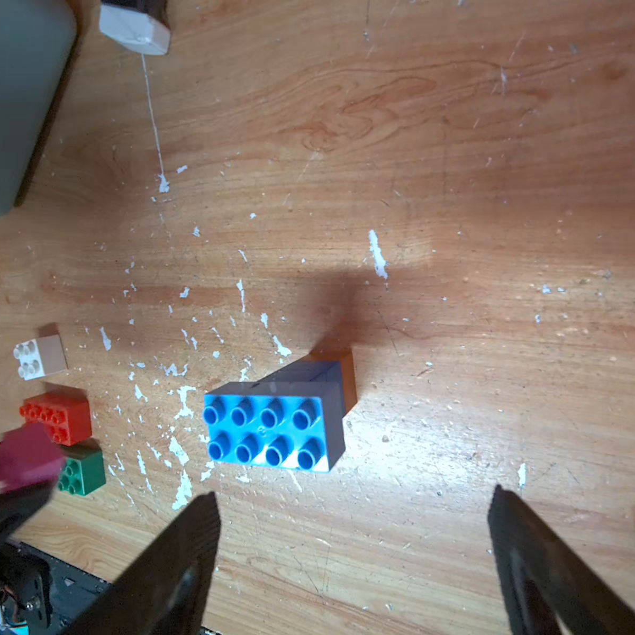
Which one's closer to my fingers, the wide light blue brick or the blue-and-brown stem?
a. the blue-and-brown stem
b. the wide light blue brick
b.
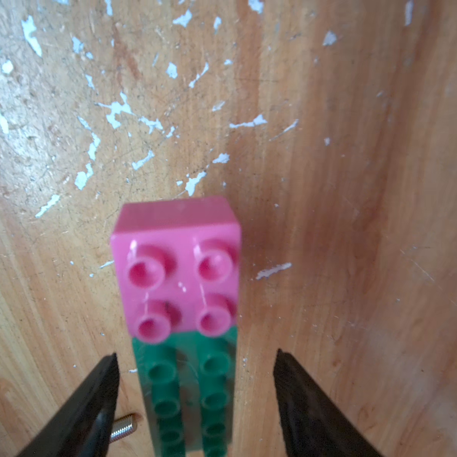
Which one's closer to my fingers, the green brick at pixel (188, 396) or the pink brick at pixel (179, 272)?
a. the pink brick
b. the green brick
b.
